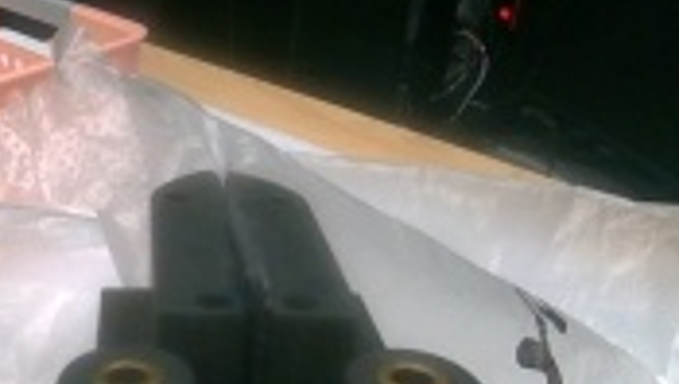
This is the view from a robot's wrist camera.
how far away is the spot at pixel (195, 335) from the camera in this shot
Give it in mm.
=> 79 millimeters
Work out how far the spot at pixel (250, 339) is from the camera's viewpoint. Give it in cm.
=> 8.2 centimeters
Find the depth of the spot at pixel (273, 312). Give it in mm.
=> 79 millimeters
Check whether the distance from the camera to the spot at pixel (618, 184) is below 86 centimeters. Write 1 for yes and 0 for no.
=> 0
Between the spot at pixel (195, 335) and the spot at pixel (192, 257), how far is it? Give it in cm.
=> 1.3 centimeters
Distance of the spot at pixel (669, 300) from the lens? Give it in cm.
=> 33.7 centimeters
